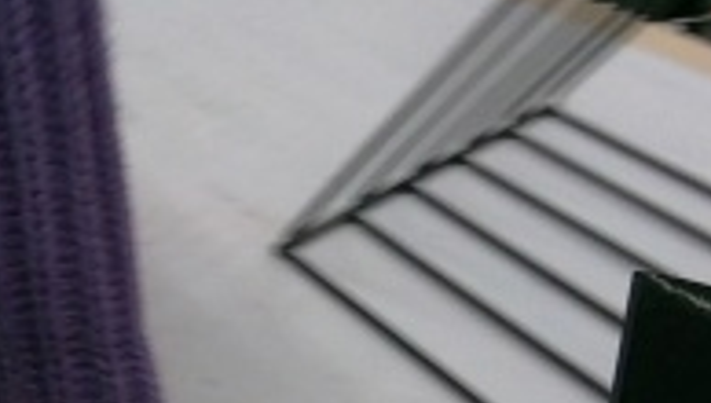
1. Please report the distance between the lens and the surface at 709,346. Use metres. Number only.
0.091
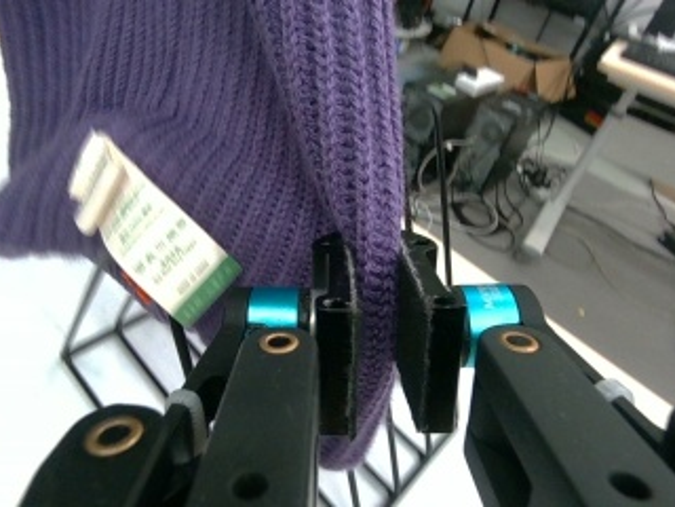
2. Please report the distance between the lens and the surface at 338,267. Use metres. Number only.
0.094
